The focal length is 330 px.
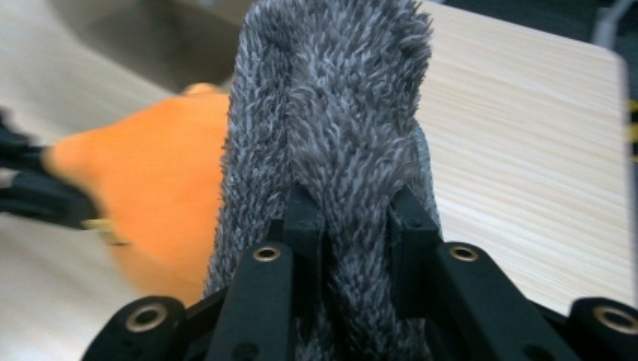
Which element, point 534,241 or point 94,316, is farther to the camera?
point 534,241

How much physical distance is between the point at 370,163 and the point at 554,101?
1.119ft

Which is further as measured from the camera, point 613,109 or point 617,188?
point 613,109

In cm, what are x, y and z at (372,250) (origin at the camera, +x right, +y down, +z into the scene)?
(1.3, 1.7, 7.7)

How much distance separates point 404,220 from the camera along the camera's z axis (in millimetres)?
73

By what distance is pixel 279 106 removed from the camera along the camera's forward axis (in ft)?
0.302

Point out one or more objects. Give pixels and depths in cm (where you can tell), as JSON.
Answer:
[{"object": "grey fur", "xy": [337, 113], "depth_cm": 8.0}, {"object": "orange plush toy", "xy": [163, 176]}]

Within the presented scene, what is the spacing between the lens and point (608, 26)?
1.489 m

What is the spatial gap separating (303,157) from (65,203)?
0.139 m

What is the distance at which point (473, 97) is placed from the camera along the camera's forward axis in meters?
0.325

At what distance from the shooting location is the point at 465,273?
0.062 metres

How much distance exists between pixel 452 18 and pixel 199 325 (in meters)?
0.455

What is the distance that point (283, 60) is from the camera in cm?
9.4

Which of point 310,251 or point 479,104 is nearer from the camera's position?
point 310,251

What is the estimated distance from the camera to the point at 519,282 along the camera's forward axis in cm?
22.1

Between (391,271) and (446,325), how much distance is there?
0.054 ft

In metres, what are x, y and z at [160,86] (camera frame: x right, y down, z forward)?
(-0.154, -0.091, 0.316)

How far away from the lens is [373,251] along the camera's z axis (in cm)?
7.7
